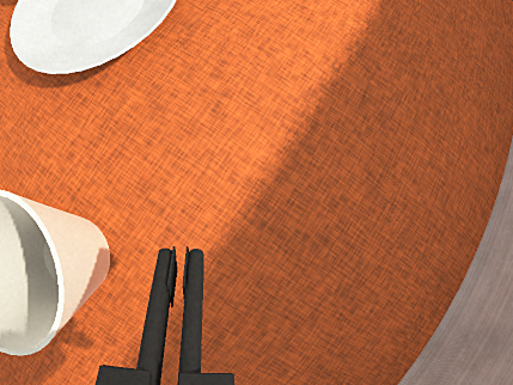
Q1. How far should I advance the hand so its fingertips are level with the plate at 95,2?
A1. Estimated 7.6 inches.

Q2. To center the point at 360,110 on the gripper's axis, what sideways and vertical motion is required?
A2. 5.5 inches right and 1.6 inches up in the end effector's frame.

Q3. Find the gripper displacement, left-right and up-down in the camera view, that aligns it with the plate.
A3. That's 4.0 inches left and 5.3 inches up.

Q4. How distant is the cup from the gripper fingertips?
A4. 5.6 inches from the fingertips.

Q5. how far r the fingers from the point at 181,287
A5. Approximately 3.4 inches.

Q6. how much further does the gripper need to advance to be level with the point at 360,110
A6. Close to 4.9 inches.

